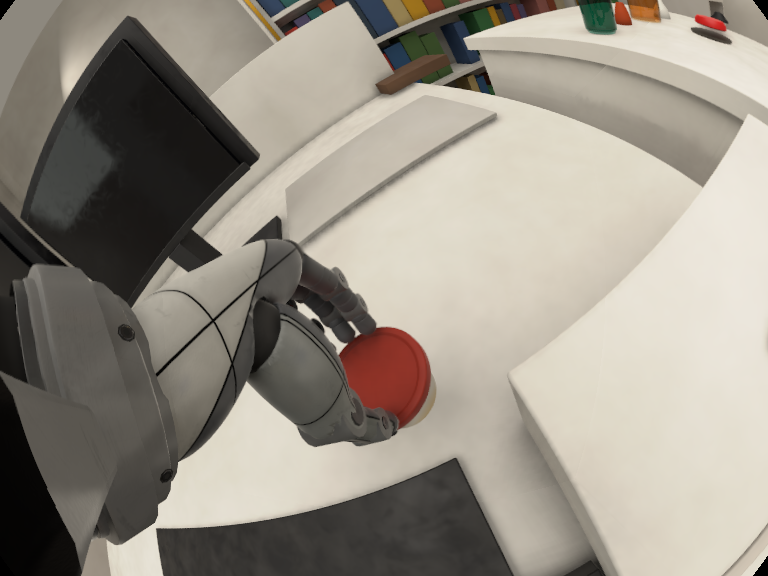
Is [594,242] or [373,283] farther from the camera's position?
[373,283]

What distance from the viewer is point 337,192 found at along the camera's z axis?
1.956ft

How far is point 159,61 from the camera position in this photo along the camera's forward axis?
0.259m

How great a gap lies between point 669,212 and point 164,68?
2.624 ft

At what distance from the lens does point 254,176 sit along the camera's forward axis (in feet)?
3.508

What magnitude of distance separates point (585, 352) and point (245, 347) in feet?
0.373

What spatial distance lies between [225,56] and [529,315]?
2222 millimetres

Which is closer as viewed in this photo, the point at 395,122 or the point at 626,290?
the point at 626,290

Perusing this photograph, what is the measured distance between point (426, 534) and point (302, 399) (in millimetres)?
229

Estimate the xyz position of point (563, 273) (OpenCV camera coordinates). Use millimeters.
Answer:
(200, -16, 270)

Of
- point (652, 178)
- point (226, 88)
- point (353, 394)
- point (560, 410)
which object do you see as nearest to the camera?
point (560, 410)

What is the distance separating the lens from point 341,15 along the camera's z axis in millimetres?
719

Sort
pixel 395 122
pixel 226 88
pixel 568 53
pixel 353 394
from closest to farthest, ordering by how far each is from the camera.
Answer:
pixel 353 394
pixel 568 53
pixel 395 122
pixel 226 88

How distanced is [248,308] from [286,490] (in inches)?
13.46

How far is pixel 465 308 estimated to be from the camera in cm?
31.3

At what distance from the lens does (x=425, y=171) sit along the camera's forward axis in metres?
0.503

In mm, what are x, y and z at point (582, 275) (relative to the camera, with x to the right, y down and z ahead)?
(218, -14, 257)

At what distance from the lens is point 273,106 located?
90.2 centimetres

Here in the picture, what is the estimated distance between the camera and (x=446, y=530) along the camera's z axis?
0.185 m

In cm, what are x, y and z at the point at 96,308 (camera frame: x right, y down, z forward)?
(-5.1, 0.4, 3.2)

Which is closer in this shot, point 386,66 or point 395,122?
point 395,122

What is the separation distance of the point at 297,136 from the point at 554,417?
1235 millimetres

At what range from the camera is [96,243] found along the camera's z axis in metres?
0.387
